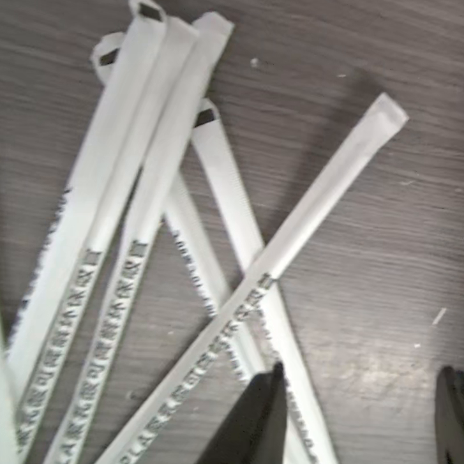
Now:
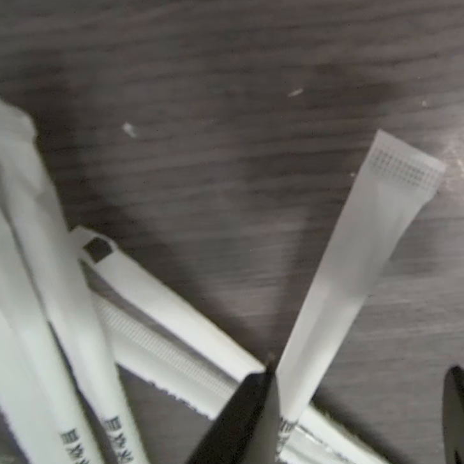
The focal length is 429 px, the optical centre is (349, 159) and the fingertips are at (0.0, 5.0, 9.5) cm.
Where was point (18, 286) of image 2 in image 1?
[146, 126]
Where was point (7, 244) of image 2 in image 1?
[165, 91]
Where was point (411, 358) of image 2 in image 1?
[348, 277]
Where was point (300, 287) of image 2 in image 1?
[296, 193]
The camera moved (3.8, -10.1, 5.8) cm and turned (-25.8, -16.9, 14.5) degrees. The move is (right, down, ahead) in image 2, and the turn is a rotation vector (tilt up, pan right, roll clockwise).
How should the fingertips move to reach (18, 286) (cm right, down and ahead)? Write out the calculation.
Match in image 1: (146, 126)
Lens distortion: small
With the camera's turn undone = (146, 126) rotated by (25.8, 16.9, -14.5) degrees = (245, -34)
Parallax in y = -34 − 286 = -320 px
Pixels from centre = -34 − 159 = -193 px
Depth = (focal length × move down − pixels from centre × move ahead) / parallax = (429 × (-10.1) − (-193) × 5.8) / (-320) = (-4332.9 − (-1119.4)) / (-320) = -3213.5 / (-320) = 10.0 cm
Right of the camera ≈ -7.7 cm
Down from the camera ≈ 2.8 cm
From the fingertips = (right, down, depth) − fingertips = (-7.7, 2.8, 10.0) − (0.0, 5.0, 9.5) = (-7.7, -2.2, 0.5) cm
Would the fingertips close on that exact spot? no
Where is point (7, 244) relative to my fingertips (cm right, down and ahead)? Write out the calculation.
Match in image 1: (165, 91)
Lens distortion: small
With the camera's turn undone = (165, 91) rotated by (25.8, 16.9, -14.5) degrees = (247, -80)
Parallax in y = -80 − 244 = -324 px
Pixels from centre = -80 − 159 = -239 px
Depth = (focal length × move down − pixels from centre × move ahead) / parallax = (429 × (-10.1) − (-239) × 5.8) / (-324) = (-4332.9 − (-1386.2)) / (-324) = -2946.7 / (-324) = 9.1 cm
Right of the camera = (x − centre x) × depth / focal length = (7 − 349) × 9.1 / 429 = -7.3 cm
Down from the camera = (y − centre y) × depth / focal length = (244 − 159) × 9.1 / 429 = 1.8 cm
From the fingertips = (right, down, depth) − fingertips = (-7.3, 1.8, 9.1) − (0.0, 5.0, 9.5) = (-7.3, -3.2, -0.4) cm
Would the fingertips close on that exact spot? no
